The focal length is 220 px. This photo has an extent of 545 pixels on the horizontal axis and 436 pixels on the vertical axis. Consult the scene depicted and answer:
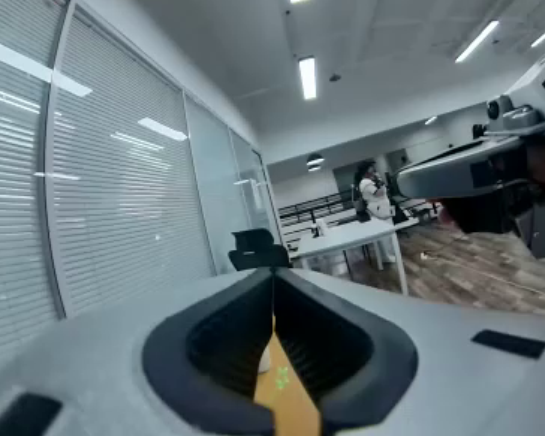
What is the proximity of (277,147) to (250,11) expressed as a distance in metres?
2.77

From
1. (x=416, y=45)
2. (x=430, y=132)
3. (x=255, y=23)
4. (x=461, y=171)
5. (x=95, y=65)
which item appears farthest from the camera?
(x=430, y=132)

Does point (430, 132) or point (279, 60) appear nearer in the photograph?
point (279, 60)

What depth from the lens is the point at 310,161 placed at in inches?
197.10

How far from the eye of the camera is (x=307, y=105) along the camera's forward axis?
4.22m

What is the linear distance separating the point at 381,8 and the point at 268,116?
2900mm

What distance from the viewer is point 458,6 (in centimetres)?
211.0

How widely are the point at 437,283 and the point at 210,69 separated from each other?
3.56 meters

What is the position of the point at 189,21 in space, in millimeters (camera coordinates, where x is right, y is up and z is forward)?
(-966, 2158, 1834)

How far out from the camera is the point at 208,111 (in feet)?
6.90

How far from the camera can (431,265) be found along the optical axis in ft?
8.20

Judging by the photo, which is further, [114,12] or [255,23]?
[255,23]

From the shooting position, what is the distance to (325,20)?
240.5 cm

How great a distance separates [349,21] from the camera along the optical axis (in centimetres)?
248.1

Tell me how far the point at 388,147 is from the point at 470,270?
11.923 feet

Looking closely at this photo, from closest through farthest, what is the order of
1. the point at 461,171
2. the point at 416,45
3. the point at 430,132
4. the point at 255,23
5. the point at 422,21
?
1. the point at 461,171
2. the point at 255,23
3. the point at 422,21
4. the point at 416,45
5. the point at 430,132

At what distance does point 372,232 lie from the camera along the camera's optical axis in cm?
220.4

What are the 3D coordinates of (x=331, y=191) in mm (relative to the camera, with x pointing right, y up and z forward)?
(1377, 597, 5157)

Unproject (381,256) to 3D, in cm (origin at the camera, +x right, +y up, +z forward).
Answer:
(147.3, -57.7, 300.5)

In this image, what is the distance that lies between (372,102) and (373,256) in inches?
121.13

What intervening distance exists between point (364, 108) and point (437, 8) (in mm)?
2368

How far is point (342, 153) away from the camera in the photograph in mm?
4964

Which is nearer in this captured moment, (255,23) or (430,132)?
(255,23)
